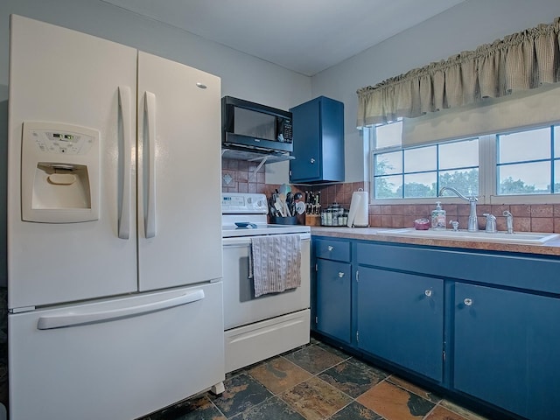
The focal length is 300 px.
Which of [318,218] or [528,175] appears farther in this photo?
[318,218]

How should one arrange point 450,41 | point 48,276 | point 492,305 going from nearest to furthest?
1. point 48,276
2. point 492,305
3. point 450,41

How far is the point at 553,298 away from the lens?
127 centimetres

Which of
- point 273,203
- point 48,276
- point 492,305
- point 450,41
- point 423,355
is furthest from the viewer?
point 273,203

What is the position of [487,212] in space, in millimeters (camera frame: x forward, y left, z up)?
(1970, -1358, -14)

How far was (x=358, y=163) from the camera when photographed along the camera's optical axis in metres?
2.74

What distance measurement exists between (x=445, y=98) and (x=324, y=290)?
5.25 ft

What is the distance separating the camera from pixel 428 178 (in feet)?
7.72

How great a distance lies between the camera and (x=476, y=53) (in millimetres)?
1902

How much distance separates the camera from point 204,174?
162 centimetres

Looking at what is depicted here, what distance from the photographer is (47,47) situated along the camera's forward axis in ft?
3.90

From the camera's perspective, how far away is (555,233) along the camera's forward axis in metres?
1.70

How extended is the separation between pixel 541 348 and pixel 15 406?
213 centimetres

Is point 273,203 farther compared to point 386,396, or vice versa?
point 273,203

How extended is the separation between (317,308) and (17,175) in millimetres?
1983

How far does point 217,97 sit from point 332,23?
1.17 metres

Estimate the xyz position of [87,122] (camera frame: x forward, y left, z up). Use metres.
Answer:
(1.26, 0.81, 0.37)

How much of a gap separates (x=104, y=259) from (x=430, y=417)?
5.68ft

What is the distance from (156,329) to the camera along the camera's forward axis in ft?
4.72

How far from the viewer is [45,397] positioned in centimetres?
118

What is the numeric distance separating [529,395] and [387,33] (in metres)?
2.48

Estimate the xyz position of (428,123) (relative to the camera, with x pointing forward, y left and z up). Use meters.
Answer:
(2.21, -1.09, 0.63)
